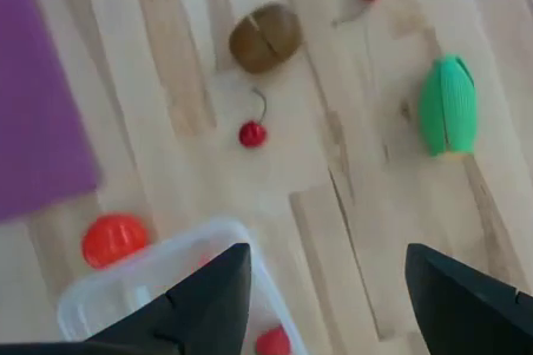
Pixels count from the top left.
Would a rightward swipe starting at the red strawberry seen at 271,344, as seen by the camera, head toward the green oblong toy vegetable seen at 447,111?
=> yes
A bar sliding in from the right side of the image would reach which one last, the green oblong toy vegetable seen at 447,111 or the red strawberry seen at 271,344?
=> the red strawberry
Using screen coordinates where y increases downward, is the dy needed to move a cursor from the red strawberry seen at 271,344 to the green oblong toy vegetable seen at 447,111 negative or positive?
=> negative
